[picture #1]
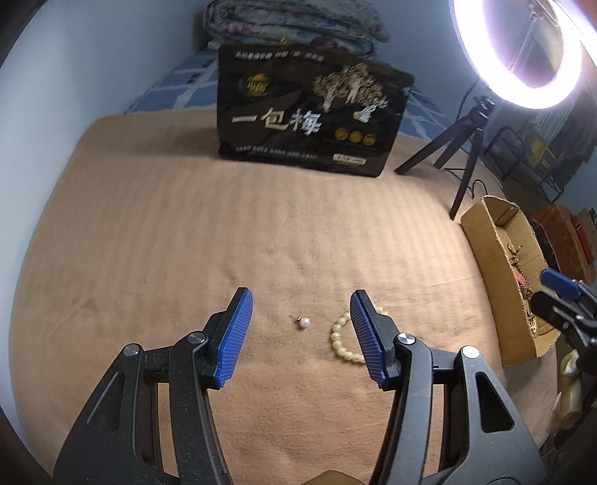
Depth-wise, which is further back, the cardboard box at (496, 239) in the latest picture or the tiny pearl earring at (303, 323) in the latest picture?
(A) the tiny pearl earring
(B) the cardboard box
B
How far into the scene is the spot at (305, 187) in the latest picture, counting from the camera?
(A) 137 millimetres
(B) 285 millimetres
B
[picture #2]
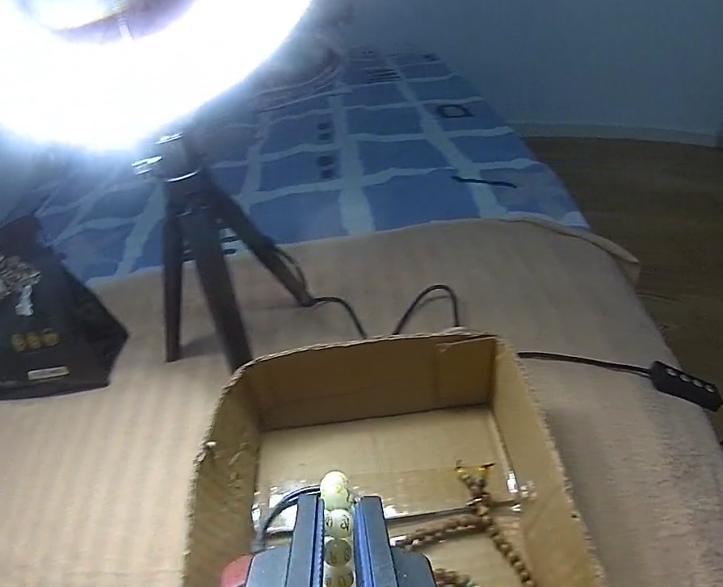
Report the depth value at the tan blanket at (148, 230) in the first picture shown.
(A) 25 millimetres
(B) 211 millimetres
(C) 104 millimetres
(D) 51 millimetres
B
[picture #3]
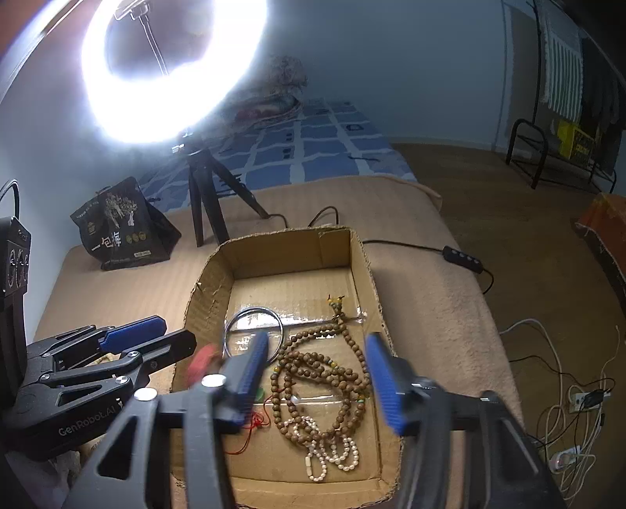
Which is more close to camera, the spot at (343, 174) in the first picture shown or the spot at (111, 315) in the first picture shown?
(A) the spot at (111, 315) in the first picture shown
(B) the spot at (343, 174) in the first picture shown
A
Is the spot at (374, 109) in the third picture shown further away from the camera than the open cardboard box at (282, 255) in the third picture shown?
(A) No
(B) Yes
B
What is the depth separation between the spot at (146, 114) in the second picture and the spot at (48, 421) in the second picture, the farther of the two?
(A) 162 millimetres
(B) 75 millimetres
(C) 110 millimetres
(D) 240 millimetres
C
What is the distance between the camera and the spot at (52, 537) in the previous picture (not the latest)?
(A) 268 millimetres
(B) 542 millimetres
A
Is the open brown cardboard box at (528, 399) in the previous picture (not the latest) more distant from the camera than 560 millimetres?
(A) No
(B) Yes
A
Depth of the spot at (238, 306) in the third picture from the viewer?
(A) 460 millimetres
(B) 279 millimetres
B
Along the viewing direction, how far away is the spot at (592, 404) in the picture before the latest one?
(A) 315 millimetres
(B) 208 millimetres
A
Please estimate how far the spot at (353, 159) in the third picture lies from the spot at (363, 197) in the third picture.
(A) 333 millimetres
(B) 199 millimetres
B
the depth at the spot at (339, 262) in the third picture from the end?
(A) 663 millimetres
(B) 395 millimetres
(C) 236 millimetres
C
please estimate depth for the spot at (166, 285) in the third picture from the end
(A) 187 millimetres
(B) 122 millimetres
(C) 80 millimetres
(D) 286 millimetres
A
